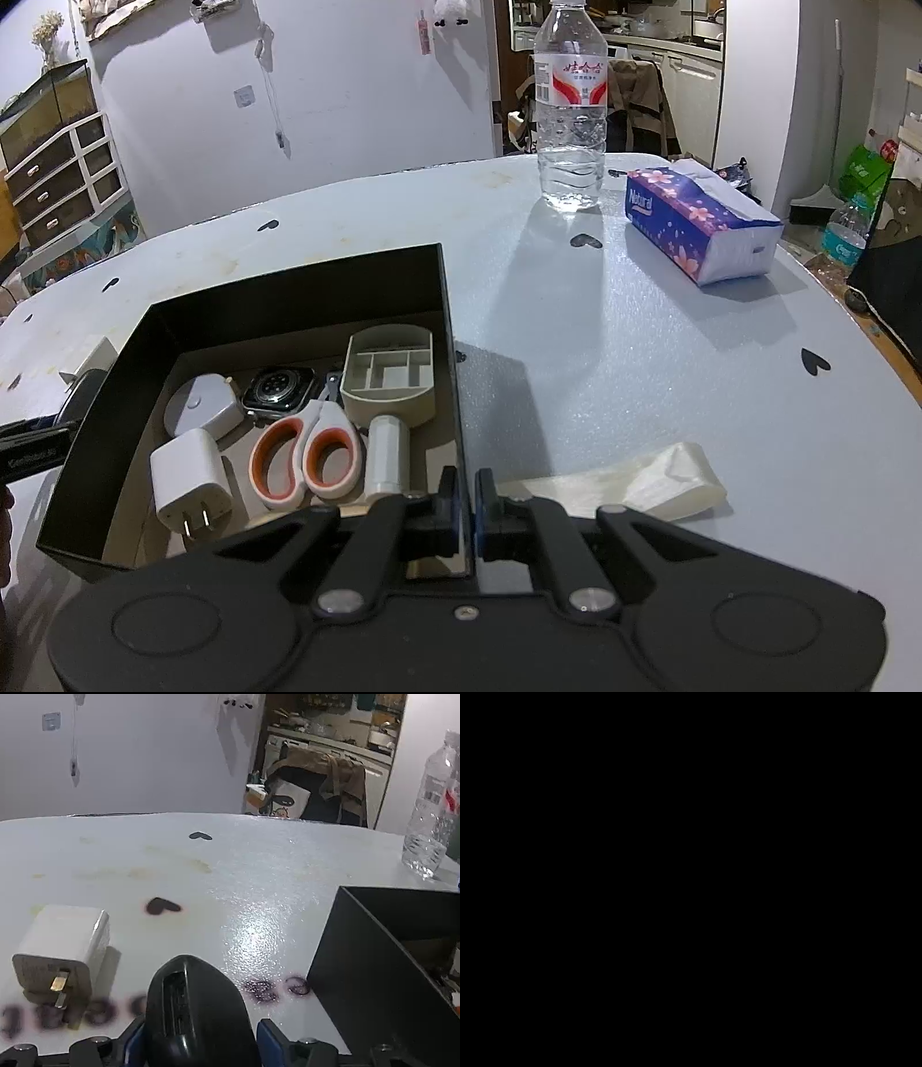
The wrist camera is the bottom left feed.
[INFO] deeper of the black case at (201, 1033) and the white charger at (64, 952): white charger
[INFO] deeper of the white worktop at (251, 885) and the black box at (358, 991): white worktop
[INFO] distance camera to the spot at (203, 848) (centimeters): 38.2
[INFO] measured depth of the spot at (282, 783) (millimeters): 1224
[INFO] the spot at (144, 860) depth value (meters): 0.333
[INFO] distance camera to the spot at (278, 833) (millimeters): 480
